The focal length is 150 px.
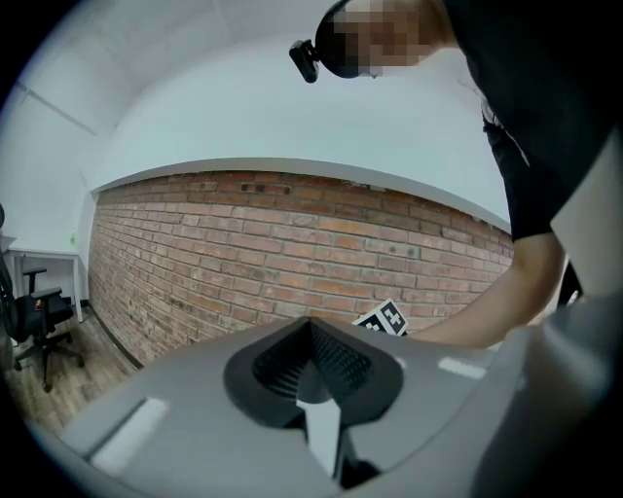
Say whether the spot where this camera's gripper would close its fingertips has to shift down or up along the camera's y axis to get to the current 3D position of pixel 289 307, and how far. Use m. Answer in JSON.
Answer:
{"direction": "down", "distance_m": 0.170}

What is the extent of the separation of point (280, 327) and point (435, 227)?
72.5 centimetres

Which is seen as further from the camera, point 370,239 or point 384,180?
point 370,239

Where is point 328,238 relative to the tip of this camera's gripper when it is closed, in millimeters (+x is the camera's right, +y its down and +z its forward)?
(59, -88, 431)

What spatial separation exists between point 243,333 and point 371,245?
0.53m

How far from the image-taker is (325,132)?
1.390 feet

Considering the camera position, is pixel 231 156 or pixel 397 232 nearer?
pixel 231 156

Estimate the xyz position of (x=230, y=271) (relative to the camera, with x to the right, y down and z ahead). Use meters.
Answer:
(-0.322, 0.096, 0.546)

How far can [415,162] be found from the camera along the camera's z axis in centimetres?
40.4

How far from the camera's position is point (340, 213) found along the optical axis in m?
0.55

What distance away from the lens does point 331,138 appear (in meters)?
0.42

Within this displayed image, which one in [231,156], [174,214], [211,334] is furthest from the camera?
[174,214]

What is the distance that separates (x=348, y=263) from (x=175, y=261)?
78.9 centimetres

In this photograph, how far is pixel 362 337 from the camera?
70 millimetres

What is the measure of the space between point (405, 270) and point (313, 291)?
1.201ft

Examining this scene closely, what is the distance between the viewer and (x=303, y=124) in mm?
430

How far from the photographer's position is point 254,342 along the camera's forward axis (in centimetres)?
6.4

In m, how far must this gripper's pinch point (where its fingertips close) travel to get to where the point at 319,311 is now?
0.45

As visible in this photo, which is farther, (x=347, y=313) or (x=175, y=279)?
(x=175, y=279)

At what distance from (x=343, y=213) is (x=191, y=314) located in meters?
0.81

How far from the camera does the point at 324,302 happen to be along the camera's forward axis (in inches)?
20.52

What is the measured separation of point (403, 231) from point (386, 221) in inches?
3.17

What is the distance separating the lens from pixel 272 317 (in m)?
0.52

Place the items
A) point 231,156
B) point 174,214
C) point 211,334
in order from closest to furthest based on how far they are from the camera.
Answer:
1. point 231,156
2. point 211,334
3. point 174,214

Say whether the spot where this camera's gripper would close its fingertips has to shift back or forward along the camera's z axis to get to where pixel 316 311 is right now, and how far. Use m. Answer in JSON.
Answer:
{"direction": "forward", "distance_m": 0.409}

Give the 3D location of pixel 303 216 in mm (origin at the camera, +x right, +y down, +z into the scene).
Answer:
(-27, -121, 551)

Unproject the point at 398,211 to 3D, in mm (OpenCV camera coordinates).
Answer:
(356, -148, 536)
